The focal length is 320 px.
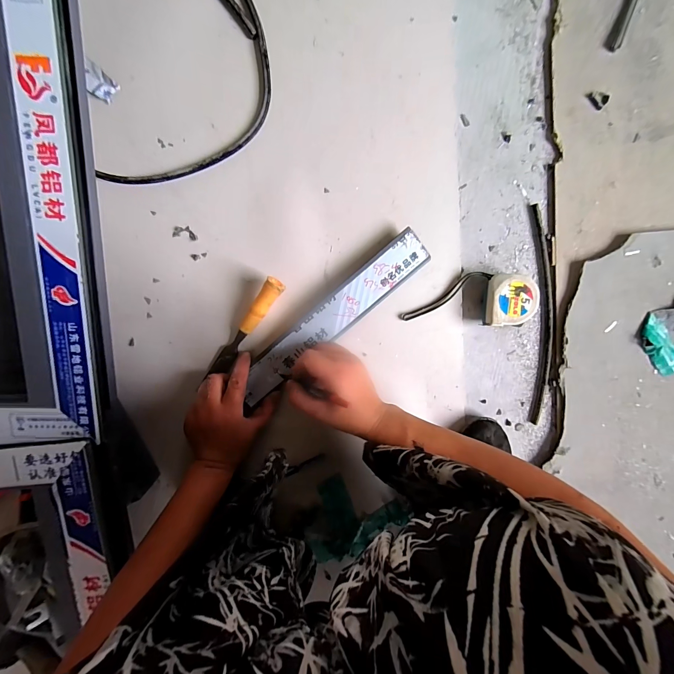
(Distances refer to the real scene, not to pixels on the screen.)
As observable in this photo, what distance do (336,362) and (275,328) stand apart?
0.118 metres

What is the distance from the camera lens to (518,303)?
0.424 m

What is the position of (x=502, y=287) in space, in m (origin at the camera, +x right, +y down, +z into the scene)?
(0.216, -0.065, 0.419)

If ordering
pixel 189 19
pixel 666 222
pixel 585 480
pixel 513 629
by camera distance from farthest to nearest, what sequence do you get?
pixel 585 480 > pixel 666 222 > pixel 189 19 > pixel 513 629

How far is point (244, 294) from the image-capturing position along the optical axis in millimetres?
429

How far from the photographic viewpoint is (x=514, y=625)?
97 millimetres

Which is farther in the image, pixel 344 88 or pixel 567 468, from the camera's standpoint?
pixel 567 468

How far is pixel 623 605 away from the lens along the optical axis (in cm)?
9.3

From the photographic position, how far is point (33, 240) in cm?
28.7

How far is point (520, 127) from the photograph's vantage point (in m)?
0.419

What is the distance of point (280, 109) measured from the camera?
39.7cm

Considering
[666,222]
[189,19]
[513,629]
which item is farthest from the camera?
[666,222]

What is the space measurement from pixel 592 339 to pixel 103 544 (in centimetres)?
64.6

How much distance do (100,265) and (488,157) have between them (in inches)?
19.30

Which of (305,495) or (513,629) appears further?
(305,495)

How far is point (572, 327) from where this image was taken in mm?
451

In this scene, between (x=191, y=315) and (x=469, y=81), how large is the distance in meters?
0.473

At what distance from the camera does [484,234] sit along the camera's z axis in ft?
1.444

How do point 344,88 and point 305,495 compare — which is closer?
point 344,88

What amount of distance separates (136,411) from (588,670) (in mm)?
510

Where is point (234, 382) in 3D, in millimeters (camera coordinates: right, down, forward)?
(-127, 57, 400)

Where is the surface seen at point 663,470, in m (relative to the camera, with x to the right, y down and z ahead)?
(0.509, 0.208, 0.501)

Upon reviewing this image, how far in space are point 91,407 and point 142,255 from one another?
204 millimetres
